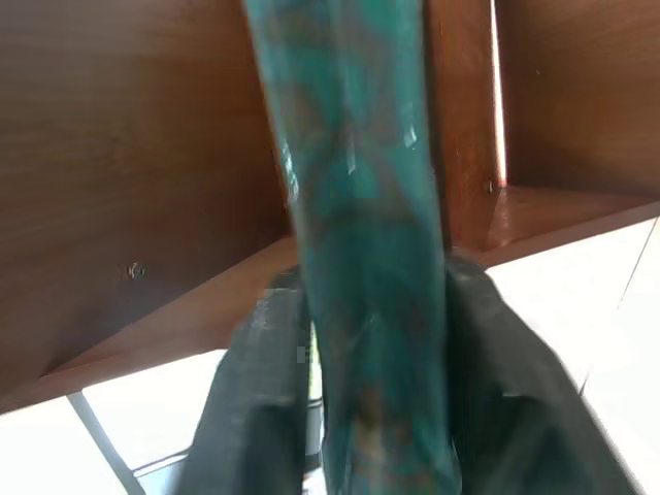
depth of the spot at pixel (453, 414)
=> 70 mm.
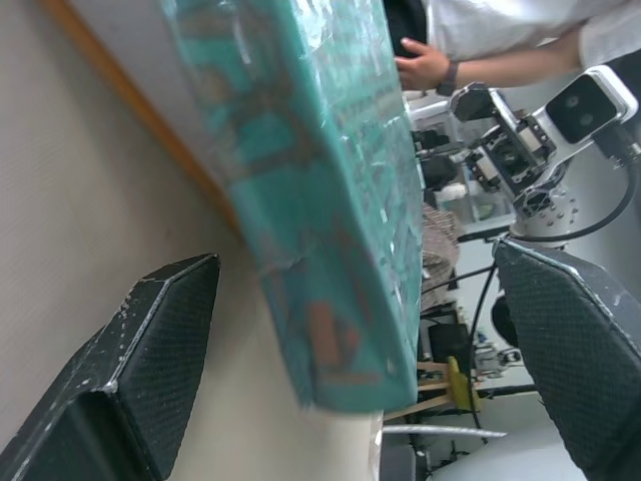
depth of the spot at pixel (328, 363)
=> 86 mm.
